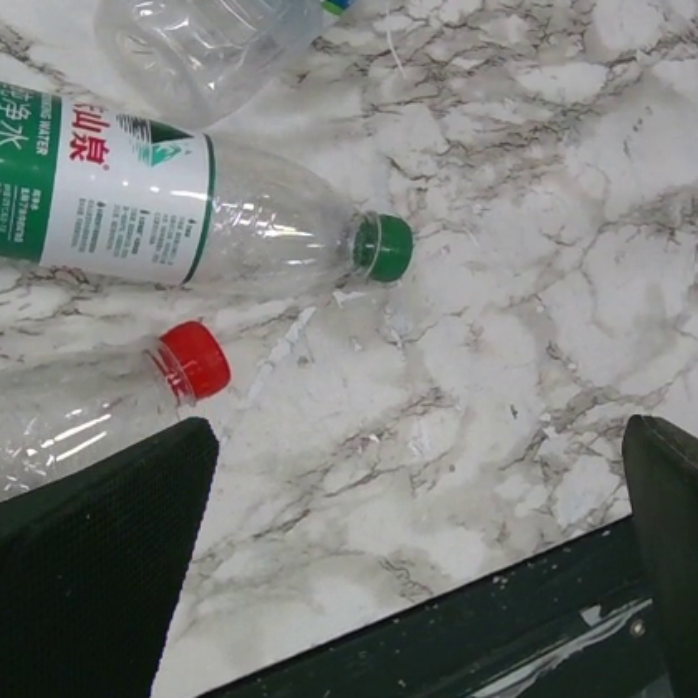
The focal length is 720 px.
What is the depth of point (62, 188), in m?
0.244
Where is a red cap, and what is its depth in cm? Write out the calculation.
Location: (194, 349)
Edges: (175, 326), (210, 395)
Span in the image = sqrt((210 - 175)**2 + (395 - 326)**2) = 77 px
Actual span ~ 3.1 cm
Depth = focal length * actual span / span in the image = 720 * 3.1 / 77 = 29.0 cm
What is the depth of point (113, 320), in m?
0.311
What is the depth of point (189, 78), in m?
0.281
